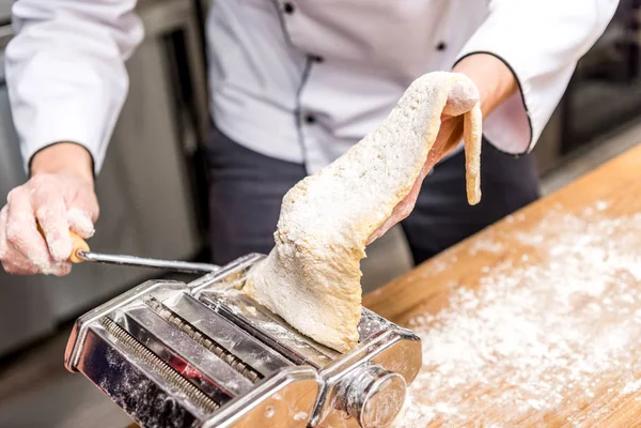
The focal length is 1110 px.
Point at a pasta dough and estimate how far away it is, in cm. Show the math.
Pixel: (358, 211)
Endpoints: (279, 314), (460, 74)
Size in the image = √((460 − 279)² + (314 − 74)²) = 301 px
Actual size ≈ 24.6 cm
Depth = focal length × actual size / size in the image = 1110 × 24.6 / 301 = 90.7 cm
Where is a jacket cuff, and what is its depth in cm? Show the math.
Pixel: (510, 116)
Endpoints: (491, 51), (519, 154)
Size in the image = √((519 − 491)² + (154 − 51)²) = 107 px
Actual size ≈ 10.7 cm
Depth = focal length × actual size / size in the image = 1110 × 10.7 / 107 = 111.0 cm
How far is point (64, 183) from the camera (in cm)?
104.7
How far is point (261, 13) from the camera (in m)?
1.289
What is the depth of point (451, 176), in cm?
131.6
